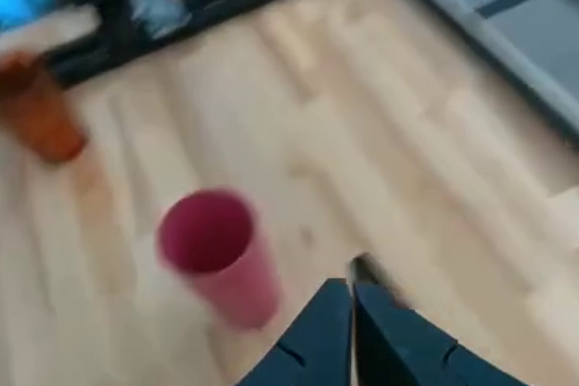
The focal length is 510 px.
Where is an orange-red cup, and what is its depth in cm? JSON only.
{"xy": [19, 96], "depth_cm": 53.4}
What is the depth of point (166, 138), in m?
0.606
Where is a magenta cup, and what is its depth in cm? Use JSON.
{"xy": [213, 246], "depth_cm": 42.8}
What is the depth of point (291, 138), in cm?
57.9
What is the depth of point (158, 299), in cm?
49.2
